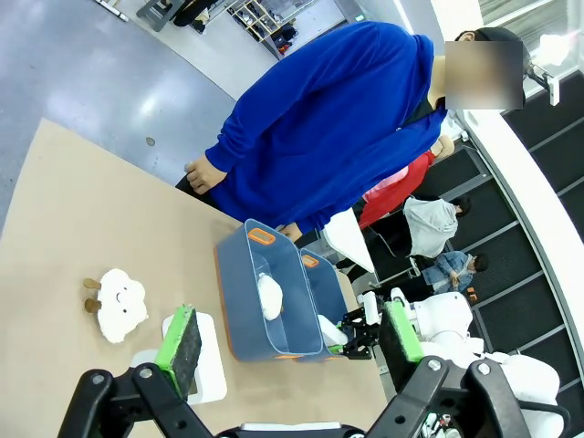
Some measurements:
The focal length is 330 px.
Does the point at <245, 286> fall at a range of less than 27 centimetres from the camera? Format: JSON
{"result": false}
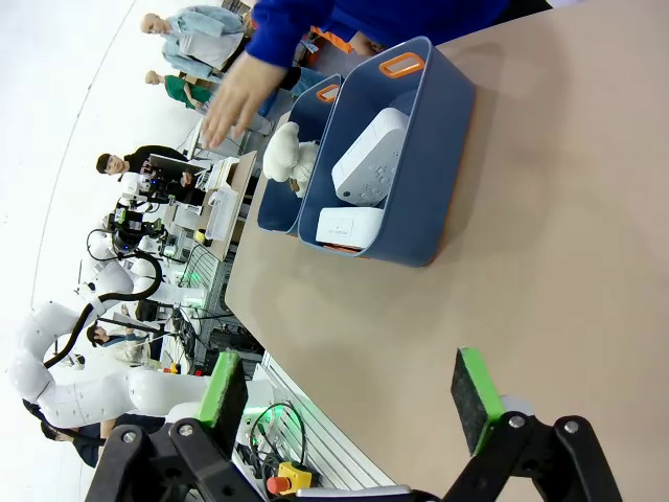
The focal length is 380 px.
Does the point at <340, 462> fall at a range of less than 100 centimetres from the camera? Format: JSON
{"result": true}
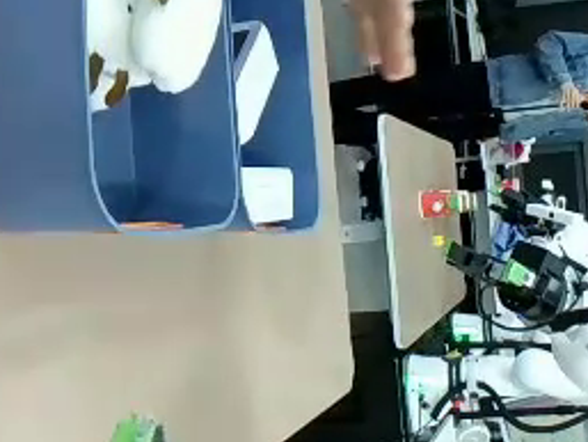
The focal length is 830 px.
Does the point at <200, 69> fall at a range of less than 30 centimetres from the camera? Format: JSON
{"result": false}
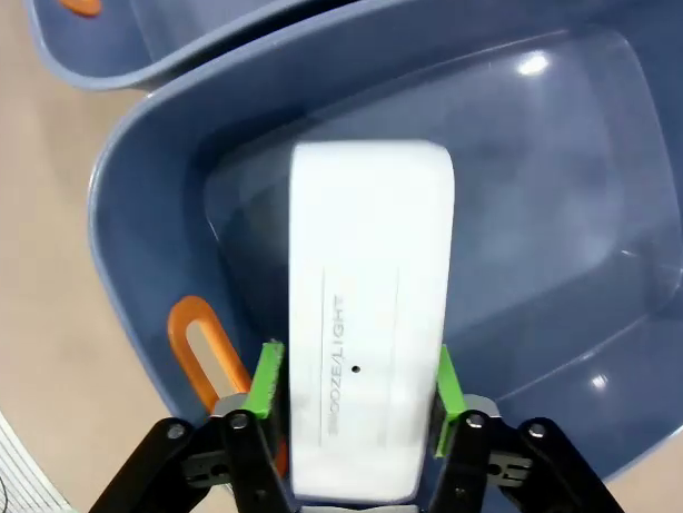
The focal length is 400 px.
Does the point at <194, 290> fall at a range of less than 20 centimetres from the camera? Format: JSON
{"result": true}
